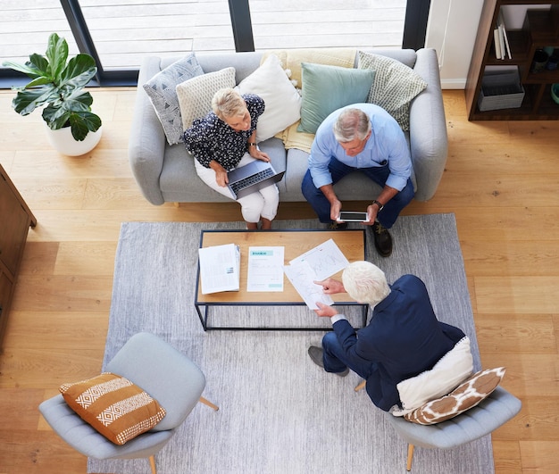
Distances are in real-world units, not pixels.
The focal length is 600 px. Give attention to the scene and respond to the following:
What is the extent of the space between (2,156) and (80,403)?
2.31 metres

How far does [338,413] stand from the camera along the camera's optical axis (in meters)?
3.00

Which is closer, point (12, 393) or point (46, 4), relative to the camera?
point (12, 393)

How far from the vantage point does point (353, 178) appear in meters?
3.27

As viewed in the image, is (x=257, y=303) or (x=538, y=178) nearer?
(x=257, y=303)

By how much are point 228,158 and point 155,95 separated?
1.74 ft

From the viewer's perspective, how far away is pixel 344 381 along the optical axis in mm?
3074

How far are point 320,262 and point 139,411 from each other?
1.12m

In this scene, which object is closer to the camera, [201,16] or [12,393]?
[12,393]

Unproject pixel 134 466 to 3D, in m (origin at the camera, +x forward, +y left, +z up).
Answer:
(2.94, 0.72, -1.13)

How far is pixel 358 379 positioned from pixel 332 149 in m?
1.20

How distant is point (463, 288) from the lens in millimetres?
3291

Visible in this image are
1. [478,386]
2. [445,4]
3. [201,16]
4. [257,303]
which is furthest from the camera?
[201,16]

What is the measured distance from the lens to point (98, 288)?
346 centimetres

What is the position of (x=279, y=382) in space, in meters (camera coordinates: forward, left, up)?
(3.10, 0.00, -0.76)

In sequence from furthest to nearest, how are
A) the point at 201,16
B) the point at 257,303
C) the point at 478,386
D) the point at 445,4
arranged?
the point at 201,16 > the point at 445,4 > the point at 257,303 > the point at 478,386

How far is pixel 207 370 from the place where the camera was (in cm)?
315

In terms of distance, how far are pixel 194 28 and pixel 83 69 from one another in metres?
1.06

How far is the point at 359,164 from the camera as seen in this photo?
3160 millimetres

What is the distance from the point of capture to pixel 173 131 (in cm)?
336

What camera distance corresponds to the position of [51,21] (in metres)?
4.35

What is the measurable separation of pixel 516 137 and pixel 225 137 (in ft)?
6.34

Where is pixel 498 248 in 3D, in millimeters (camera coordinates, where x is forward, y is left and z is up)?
(3424, -1259, -67)
